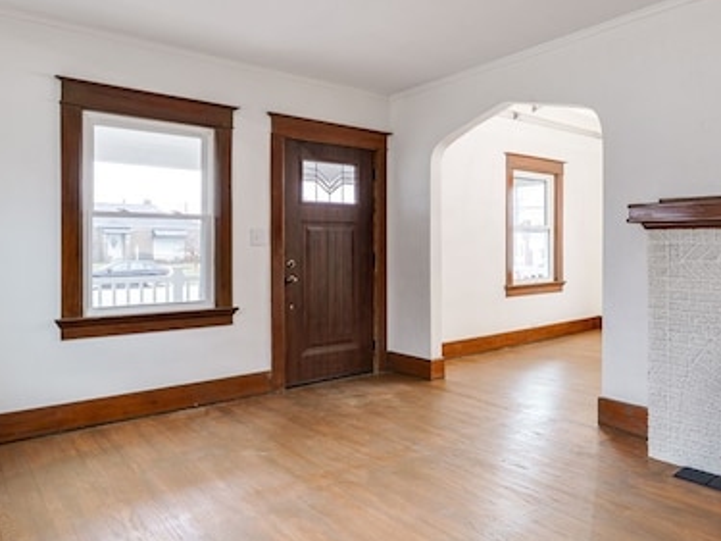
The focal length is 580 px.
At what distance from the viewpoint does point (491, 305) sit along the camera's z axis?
21.3 ft

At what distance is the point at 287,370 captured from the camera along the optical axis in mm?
5056

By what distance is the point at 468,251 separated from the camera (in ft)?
20.6

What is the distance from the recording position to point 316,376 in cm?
524

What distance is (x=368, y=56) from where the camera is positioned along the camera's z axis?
4.37m

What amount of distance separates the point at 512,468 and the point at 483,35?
278 centimetres

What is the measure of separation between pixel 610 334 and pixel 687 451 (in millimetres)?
851

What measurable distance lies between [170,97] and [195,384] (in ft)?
6.96

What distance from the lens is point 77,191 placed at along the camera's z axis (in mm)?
4017

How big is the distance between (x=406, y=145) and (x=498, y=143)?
1.61 metres

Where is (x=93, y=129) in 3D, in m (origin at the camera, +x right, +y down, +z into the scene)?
(-1.79, -0.96, 4.12)

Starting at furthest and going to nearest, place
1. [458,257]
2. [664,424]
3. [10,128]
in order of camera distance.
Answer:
[458,257] > [10,128] > [664,424]

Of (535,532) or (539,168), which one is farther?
(539,168)

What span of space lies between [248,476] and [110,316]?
167 cm

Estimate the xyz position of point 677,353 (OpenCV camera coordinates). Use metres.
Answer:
(1.78, 0.46, 3.12)

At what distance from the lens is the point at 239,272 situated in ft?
15.5

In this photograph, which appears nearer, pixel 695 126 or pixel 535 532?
pixel 535 532

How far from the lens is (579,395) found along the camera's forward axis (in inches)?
180

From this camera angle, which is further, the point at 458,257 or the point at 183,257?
the point at 458,257

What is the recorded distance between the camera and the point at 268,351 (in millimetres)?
4910

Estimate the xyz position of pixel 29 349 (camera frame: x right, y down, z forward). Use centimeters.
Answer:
(-207, 49, 393)

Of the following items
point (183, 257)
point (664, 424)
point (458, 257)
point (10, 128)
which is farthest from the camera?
point (458, 257)

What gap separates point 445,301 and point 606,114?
2890mm
